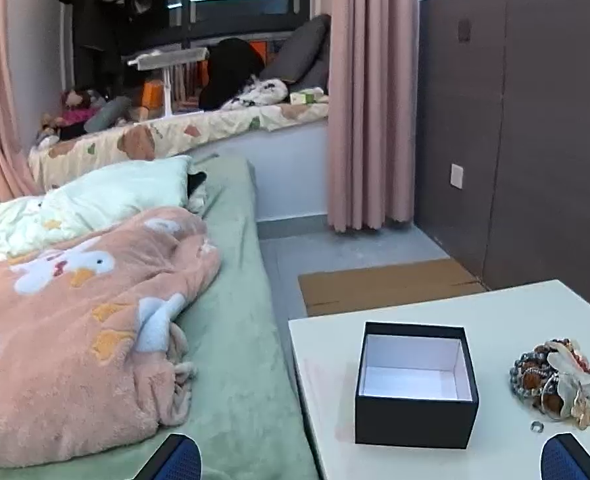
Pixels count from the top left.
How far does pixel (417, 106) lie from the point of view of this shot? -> 1.8 m
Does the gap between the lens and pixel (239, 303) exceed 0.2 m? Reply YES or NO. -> YES
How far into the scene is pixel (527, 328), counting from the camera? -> 0.5 m
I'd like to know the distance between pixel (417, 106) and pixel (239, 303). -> 1.6 m
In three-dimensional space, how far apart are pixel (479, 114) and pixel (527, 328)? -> 1.1 m
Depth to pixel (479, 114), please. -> 1.3 m
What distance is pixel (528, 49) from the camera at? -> 1.0 m
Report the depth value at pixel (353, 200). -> 1.8 m
